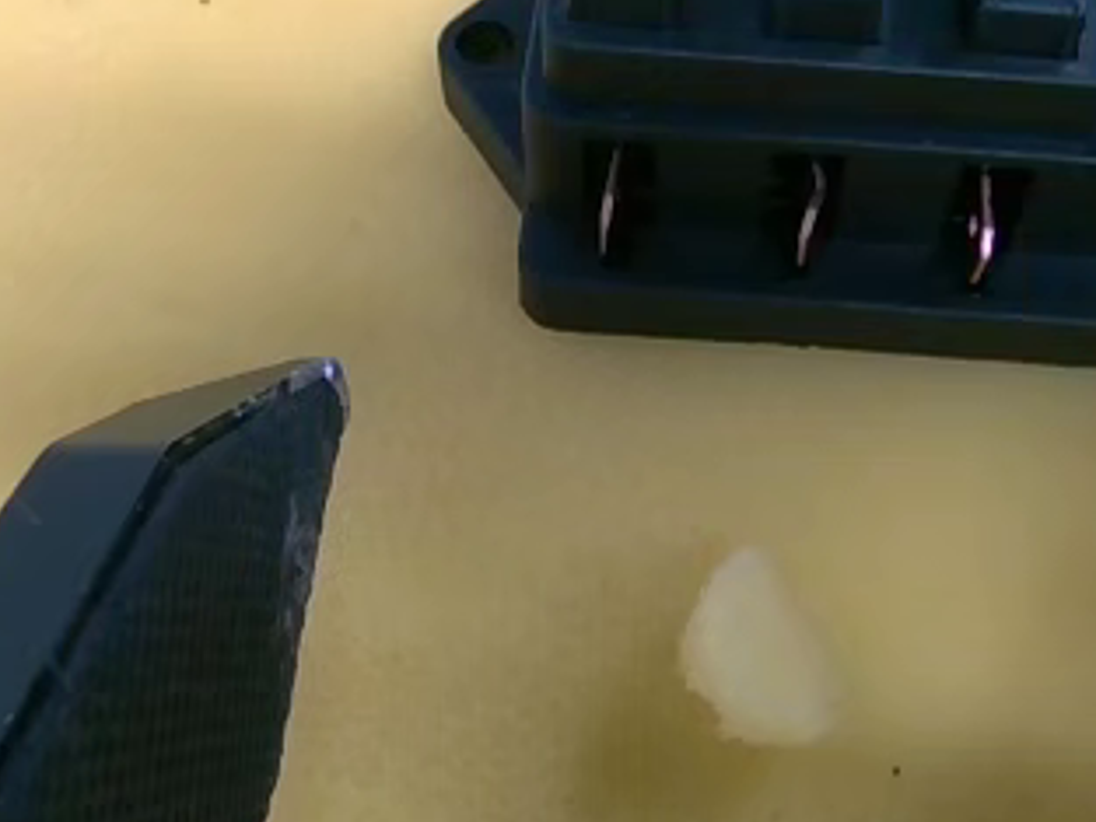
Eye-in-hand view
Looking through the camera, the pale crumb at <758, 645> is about 11.1 centimetres away.
